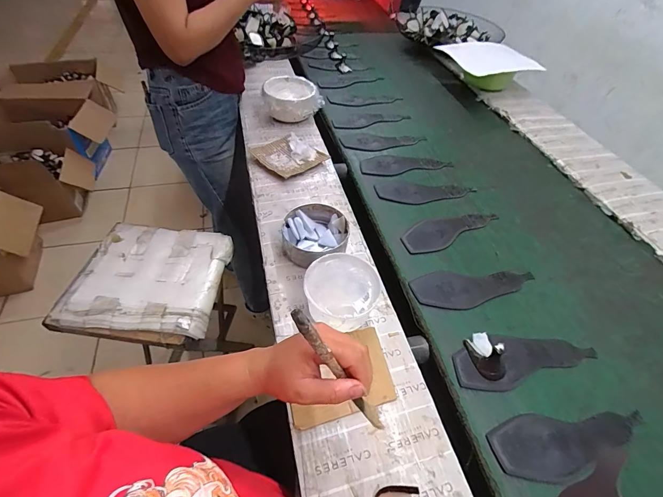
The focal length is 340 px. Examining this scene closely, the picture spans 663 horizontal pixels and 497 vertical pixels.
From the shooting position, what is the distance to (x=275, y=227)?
66.2 cm

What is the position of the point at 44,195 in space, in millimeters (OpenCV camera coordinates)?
(-1291, -239, 1512)

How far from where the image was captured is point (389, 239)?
0.68m

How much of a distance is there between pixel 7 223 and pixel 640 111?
284.0 centimetres

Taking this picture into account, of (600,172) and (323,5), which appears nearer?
(600,172)

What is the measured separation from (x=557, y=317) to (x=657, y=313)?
0.20 meters

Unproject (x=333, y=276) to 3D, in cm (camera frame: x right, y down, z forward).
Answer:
(0.4, 4.4, 54.1)

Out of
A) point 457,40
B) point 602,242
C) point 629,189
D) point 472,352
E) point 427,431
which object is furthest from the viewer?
point 457,40

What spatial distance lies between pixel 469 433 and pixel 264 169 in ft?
2.09

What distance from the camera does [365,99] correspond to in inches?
42.67

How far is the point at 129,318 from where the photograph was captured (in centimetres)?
69.0

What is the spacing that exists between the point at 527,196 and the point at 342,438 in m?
0.69

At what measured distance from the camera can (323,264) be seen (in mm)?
546

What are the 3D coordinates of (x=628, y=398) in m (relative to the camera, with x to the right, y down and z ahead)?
(0.447, 0.226, 0.515)

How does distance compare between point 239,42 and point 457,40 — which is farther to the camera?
point 457,40

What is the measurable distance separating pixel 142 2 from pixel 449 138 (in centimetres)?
79.3

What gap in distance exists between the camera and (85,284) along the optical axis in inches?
29.01

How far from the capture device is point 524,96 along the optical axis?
111.9 cm

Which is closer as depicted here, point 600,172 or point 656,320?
point 656,320

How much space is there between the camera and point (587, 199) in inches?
32.07

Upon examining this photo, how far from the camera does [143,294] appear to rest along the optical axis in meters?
0.73

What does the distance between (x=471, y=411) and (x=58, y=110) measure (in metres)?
2.47

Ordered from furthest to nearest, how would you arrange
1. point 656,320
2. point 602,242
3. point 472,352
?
point 602,242
point 656,320
point 472,352
